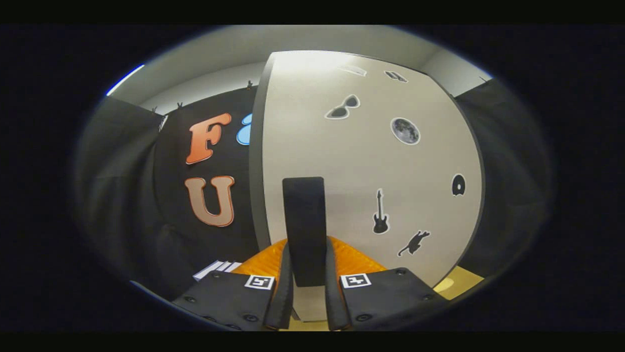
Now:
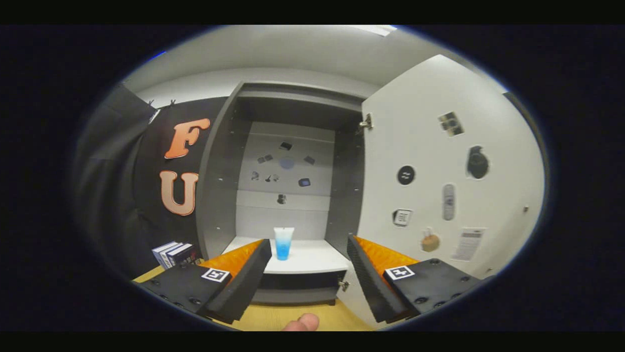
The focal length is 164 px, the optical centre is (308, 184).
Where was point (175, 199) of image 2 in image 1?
[209, 209]
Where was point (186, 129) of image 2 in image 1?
[204, 128]
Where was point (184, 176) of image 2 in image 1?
[214, 181]
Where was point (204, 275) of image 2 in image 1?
on the gripper
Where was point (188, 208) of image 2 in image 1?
[227, 218]
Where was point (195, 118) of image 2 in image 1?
[213, 115]
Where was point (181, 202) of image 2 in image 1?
[217, 212]
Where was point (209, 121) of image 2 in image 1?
[229, 115]
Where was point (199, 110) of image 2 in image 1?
[215, 108]
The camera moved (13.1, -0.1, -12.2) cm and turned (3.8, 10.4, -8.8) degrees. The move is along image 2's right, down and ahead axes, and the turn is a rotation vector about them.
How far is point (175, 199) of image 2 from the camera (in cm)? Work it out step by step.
In image 1: (209, 209)
Lens distortion: too large to triangulate
Depth by eye ≈ 70.4 cm
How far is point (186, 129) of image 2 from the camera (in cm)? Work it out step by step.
In image 1: (204, 128)
Lens distortion: too large to triangulate
Depth by eye ≈ 74.1 cm
